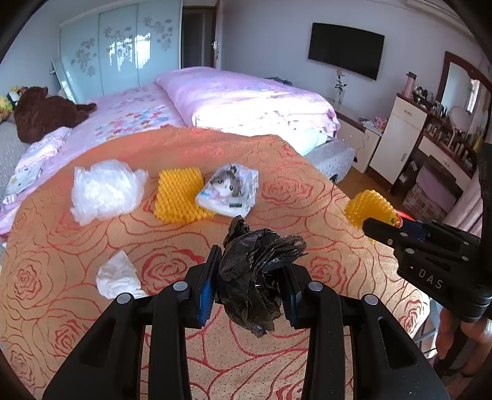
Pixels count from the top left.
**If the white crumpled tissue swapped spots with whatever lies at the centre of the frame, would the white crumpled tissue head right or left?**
Right.

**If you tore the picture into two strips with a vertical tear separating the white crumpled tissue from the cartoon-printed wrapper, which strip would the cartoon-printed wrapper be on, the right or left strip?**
Right.

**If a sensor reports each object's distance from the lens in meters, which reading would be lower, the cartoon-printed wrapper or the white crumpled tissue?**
The white crumpled tissue.

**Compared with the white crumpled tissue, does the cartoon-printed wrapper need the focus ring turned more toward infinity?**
Yes.

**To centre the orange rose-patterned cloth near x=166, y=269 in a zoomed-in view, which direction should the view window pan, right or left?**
Left.

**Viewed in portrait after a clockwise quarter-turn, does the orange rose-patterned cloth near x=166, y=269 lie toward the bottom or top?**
Top.

